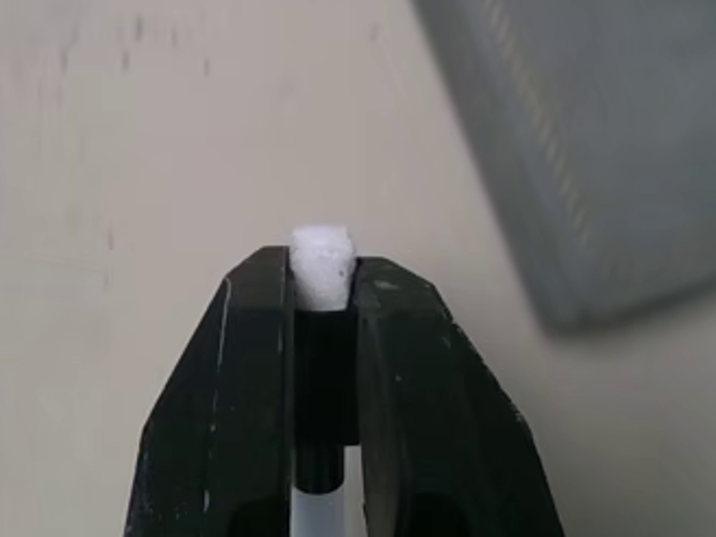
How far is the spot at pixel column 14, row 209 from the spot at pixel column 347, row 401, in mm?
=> 94 mm or so.
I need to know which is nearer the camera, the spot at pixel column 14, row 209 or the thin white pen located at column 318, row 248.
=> I'd say the thin white pen located at column 318, row 248.
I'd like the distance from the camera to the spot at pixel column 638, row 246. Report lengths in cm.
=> Somewhere near 15.2 cm.
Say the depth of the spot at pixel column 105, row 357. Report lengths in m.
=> I'd estimate 0.175 m.
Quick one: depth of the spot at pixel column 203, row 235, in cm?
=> Looks like 17.5 cm.
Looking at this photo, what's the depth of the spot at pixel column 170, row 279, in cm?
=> The spot at pixel column 170, row 279 sits about 17.5 cm away.
